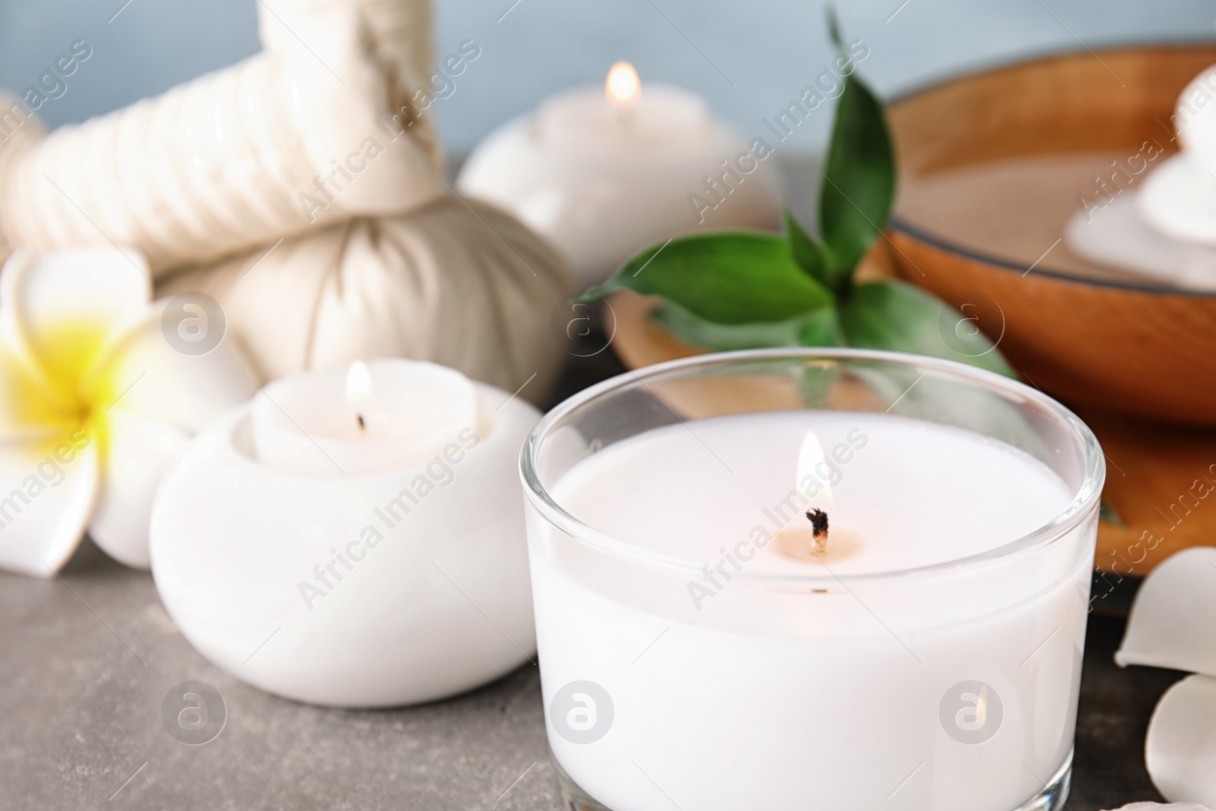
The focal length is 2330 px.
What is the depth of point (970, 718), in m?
0.360
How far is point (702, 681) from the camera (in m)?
0.355
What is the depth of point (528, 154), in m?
0.599
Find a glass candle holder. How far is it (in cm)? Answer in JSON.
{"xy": [813, 624], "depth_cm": 35.1}
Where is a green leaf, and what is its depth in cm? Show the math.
Pixel: (723, 277)
Opposite edges: (590, 290), (832, 296)
Span in the image = sqrt((832 - 590)^2 + (296 - 290)^2) = 242 px
True span ≈ 5.1 cm
Distance = focal length * true span / span in the image = 2330 * 5.1 / 242 = 49.1 cm
